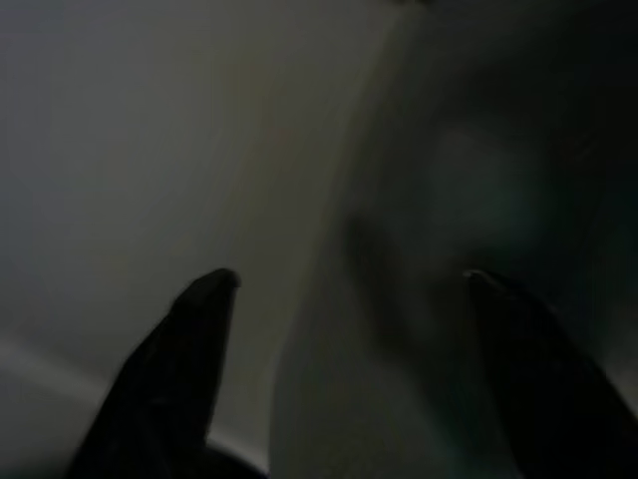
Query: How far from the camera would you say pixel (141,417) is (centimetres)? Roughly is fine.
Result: 7 centimetres
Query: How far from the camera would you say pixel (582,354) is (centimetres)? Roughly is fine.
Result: 7 centimetres
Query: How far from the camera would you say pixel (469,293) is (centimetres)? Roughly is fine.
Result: 12 centimetres
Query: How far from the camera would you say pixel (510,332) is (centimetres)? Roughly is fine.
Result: 9 centimetres
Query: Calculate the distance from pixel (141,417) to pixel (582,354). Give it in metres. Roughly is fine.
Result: 0.08 metres
